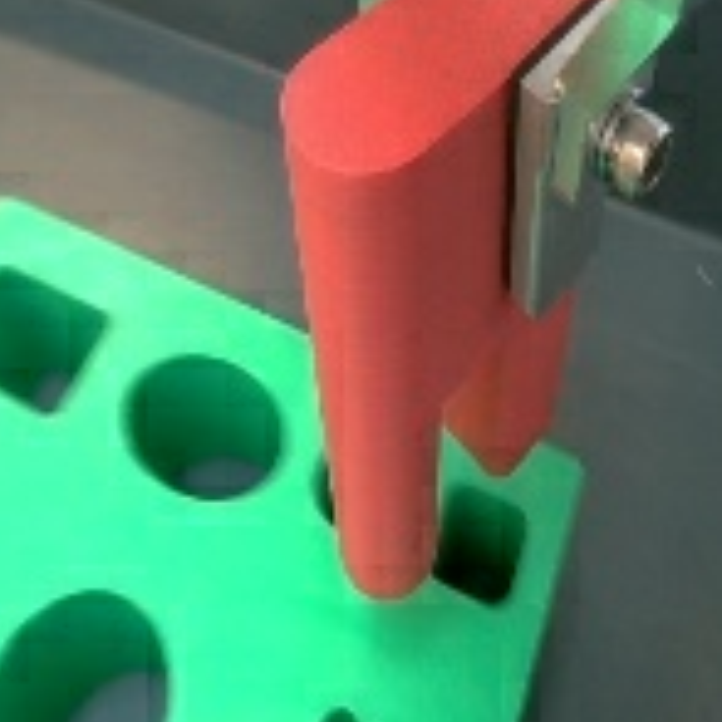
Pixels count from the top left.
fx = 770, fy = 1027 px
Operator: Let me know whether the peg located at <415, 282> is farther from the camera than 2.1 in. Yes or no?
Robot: Yes.
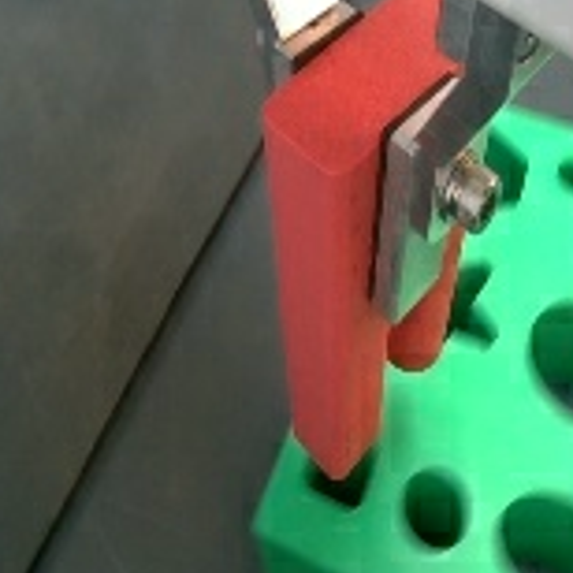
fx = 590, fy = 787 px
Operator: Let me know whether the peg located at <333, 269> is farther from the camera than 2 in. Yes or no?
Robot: Yes.
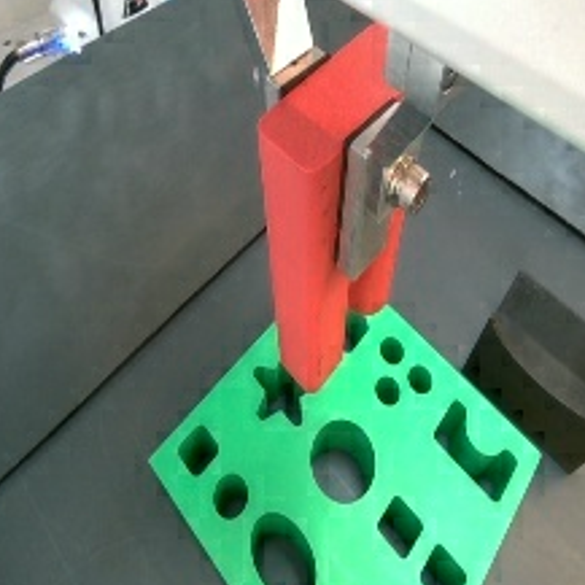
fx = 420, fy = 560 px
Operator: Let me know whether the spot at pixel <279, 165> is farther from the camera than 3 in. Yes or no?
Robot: Yes.
